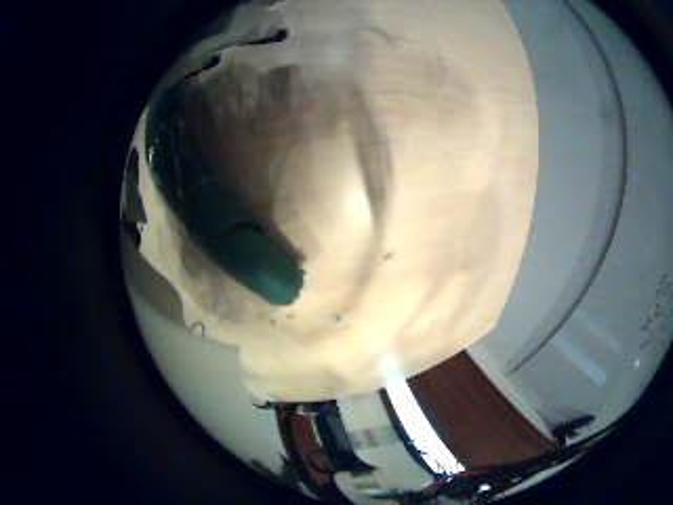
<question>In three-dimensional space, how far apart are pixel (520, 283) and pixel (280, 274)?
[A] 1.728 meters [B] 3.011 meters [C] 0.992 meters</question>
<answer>[C] 0.992 meters</answer>
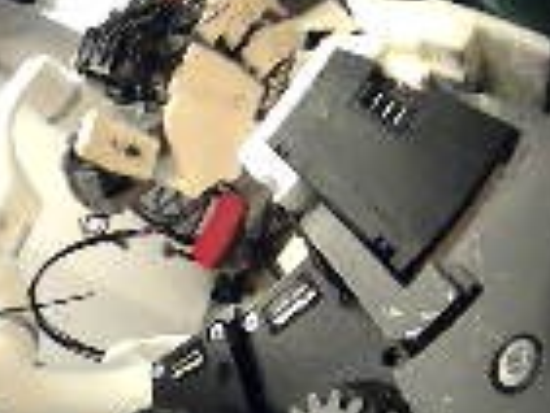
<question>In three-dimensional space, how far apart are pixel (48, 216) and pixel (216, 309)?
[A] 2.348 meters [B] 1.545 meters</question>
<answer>[B] 1.545 meters</answer>
